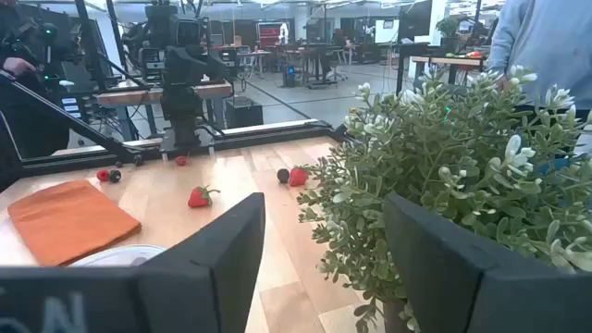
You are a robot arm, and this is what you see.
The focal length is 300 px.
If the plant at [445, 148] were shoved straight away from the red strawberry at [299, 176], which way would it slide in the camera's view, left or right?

Right

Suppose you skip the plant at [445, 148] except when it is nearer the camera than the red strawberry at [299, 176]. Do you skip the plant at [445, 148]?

No

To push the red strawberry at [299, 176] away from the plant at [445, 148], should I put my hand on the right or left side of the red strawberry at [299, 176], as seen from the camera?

Right

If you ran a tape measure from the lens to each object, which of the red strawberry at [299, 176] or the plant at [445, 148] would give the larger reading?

The red strawberry

